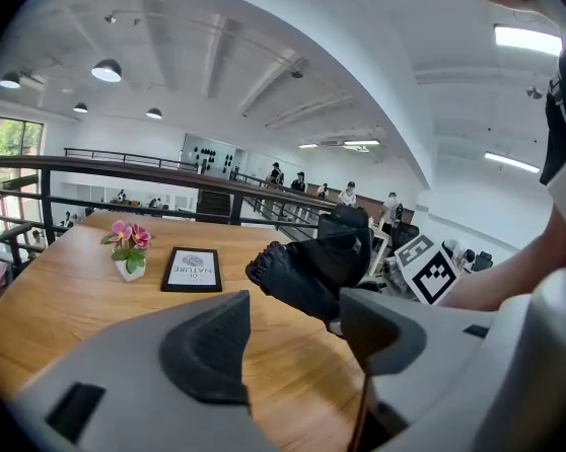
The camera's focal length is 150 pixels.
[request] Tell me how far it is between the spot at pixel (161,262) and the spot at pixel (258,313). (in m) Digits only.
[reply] 0.314
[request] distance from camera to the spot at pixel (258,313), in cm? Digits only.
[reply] 34.2
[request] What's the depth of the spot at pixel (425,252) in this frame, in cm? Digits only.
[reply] 15.4
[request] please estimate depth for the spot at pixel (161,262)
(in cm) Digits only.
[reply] 38.7
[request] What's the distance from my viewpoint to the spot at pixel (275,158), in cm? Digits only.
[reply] 476.1
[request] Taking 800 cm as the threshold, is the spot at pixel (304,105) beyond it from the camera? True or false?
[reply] False
